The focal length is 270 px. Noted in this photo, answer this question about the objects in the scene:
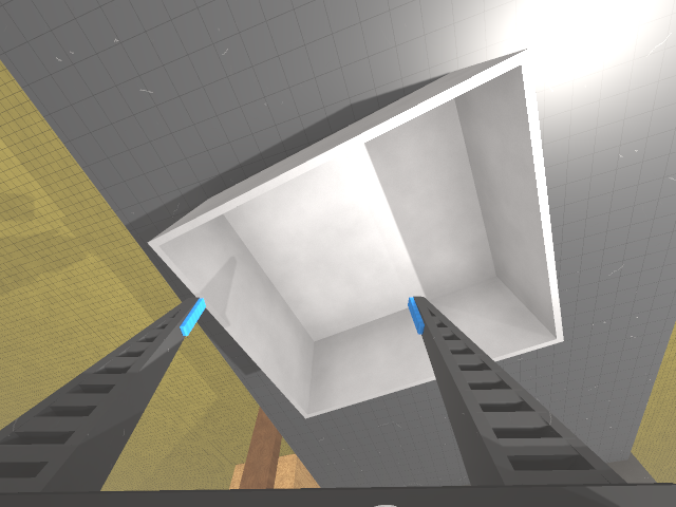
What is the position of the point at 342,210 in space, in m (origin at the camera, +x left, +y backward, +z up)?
(-0.004, -0.234, 0.037)

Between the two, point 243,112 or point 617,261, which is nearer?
point 243,112

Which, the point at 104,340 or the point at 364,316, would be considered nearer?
the point at 364,316

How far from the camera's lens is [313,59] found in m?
0.19

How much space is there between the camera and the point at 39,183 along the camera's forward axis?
3.511 ft

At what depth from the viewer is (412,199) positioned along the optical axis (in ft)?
0.76

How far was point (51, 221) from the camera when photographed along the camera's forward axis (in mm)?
1145

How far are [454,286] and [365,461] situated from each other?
347 millimetres

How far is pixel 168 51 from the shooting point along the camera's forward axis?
183 millimetres

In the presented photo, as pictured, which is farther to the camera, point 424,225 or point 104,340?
point 104,340

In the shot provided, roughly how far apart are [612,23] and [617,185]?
0.12m

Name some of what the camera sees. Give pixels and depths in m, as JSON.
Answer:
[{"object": "bin", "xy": [385, 241], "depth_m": 0.248}]

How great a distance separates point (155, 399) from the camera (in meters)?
1.71

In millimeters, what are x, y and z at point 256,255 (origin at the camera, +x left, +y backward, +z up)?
(76, -254, -1)

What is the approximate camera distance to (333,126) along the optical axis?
206 millimetres

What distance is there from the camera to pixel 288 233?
0.24 meters

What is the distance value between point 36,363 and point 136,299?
2.796 feet

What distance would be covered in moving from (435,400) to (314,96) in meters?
0.38
